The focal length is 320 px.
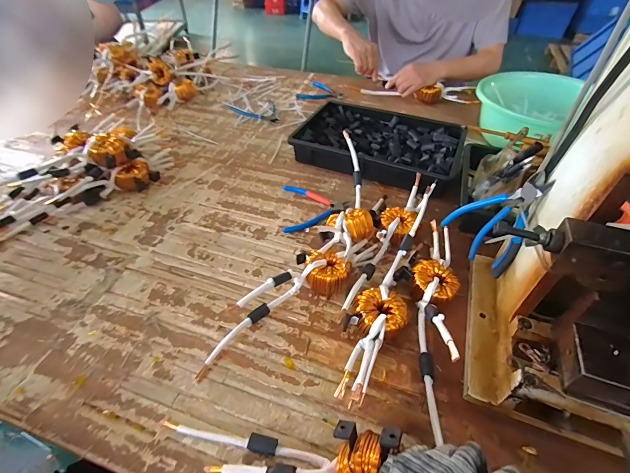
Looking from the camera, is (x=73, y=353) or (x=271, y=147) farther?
(x=271, y=147)

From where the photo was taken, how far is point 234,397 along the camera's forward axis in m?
0.398

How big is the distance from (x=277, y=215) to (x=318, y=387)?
340 millimetres

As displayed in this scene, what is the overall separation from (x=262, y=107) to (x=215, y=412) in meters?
0.882

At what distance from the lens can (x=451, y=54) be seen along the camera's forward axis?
3.862ft

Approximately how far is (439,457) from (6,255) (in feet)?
2.377

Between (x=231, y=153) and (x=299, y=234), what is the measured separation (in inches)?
13.66

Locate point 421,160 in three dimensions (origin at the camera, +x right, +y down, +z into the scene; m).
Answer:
(0.236, -0.168, 0.715)

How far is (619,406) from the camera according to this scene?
30.6 centimetres

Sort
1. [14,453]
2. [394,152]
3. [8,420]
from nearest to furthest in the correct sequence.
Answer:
[8,420]
[394,152]
[14,453]

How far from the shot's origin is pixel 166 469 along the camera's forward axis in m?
0.346

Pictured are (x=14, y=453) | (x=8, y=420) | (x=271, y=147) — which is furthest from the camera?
(x=14, y=453)

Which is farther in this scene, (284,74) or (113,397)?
(284,74)

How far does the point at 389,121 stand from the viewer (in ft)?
2.742

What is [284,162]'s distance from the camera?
788 mm

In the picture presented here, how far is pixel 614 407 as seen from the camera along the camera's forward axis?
308mm

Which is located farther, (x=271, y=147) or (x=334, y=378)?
(x=271, y=147)

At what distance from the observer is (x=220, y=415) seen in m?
0.387

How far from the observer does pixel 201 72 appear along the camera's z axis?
3.669 feet

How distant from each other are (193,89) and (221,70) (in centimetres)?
19.2

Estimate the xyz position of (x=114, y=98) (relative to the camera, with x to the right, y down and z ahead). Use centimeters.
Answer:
(-63.4, -43.5, 101.6)

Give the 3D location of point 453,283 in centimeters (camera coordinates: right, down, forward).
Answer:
(20.6, 6.9, 47.7)

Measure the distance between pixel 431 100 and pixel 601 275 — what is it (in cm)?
88.5
